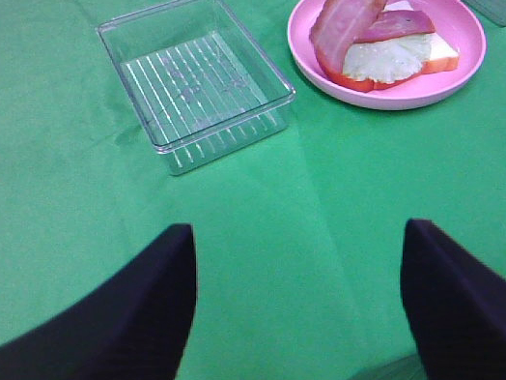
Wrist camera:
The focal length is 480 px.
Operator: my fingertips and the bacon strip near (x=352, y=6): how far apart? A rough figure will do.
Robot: Approximately 36 centimetres.
